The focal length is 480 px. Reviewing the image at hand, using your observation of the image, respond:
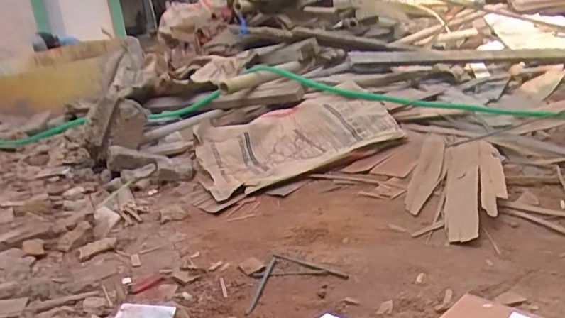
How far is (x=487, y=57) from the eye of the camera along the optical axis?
235.0 centimetres

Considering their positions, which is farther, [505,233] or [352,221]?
[352,221]

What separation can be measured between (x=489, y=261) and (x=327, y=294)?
314 mm

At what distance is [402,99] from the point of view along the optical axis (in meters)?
1.78

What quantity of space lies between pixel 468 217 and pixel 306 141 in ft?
2.11

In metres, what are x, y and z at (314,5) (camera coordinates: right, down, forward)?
(0.184, -0.876, 2.743)

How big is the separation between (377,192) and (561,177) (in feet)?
1.49

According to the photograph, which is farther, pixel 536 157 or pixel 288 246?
pixel 536 157

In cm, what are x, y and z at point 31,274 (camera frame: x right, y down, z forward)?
(-58.4, 26.9, 112.1)

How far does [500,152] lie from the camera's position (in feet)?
4.51

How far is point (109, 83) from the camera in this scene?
2.38 metres

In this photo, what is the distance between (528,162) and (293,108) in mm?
792

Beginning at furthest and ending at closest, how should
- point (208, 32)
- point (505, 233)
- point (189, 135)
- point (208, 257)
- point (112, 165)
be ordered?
point (208, 32), point (189, 135), point (112, 165), point (208, 257), point (505, 233)

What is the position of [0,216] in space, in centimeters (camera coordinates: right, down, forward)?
(-80.8, 16.4, 137.7)

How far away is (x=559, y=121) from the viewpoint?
5.390 ft

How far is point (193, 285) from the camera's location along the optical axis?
98.8cm

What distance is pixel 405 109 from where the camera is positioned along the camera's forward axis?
1.70 m

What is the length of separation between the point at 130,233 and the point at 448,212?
80.3 centimetres

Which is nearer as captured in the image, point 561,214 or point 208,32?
point 561,214

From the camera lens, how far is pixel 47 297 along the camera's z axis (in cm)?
101.5

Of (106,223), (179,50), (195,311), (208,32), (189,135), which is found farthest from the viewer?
(179,50)

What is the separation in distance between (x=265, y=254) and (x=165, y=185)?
60.1cm

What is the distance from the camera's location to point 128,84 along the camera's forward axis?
2.34 meters
